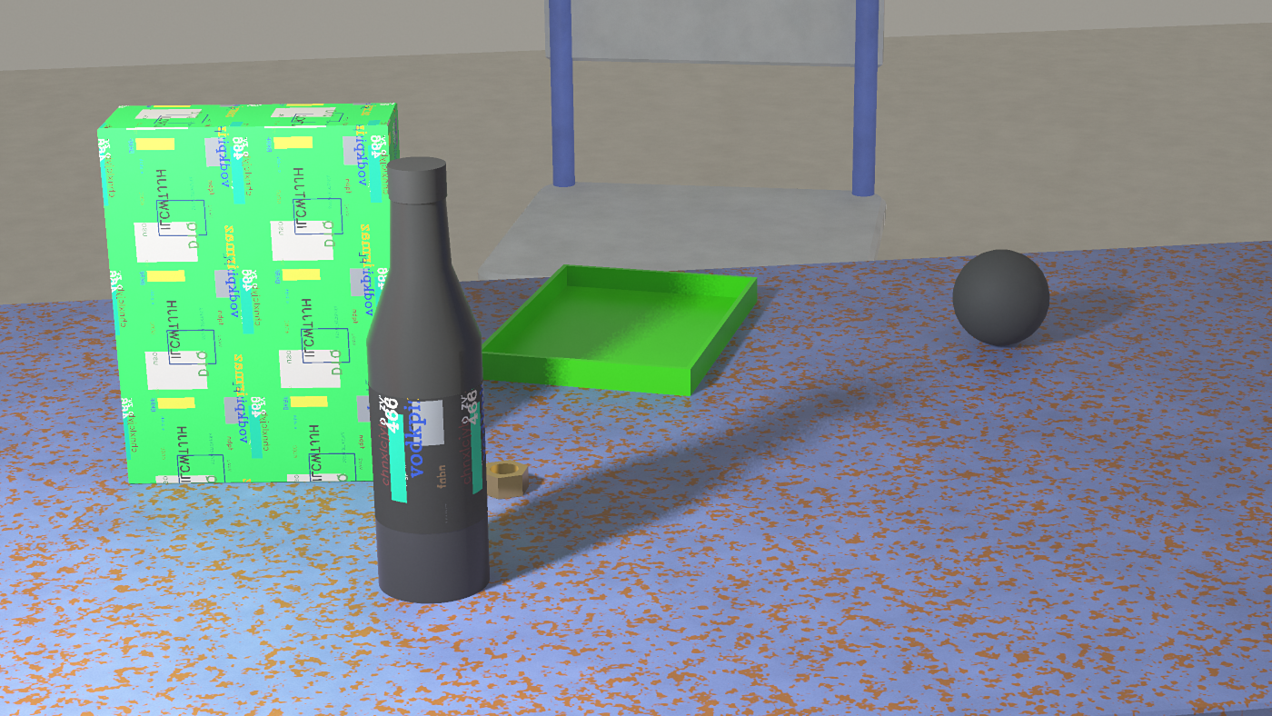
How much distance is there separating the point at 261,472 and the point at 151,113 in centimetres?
22.2

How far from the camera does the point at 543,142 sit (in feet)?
16.619

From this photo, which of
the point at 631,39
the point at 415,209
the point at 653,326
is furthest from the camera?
the point at 631,39

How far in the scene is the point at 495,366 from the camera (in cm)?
153.5

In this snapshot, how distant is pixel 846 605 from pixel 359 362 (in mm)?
334

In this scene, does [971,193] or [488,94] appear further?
[488,94]

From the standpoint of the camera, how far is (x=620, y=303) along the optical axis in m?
1.685

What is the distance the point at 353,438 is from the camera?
1361 millimetres

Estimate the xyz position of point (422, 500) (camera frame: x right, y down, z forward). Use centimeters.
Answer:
(-11.1, 7.4, 118.9)

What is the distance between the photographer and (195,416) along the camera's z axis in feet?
4.450

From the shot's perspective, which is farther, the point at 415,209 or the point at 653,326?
the point at 653,326

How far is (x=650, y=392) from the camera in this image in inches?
59.53

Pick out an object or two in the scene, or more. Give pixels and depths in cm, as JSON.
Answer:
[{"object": "box", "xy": [246, 285], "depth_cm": 133.0}, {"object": "nut", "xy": [506, 479], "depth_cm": 134.0}]

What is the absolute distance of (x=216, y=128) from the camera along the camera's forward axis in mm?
1299

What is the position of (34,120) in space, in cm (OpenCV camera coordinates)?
(-139.7, -55.2, 531.9)

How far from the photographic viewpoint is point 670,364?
1556mm

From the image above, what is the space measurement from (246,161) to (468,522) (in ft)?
0.855

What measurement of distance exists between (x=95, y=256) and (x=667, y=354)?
9.439ft
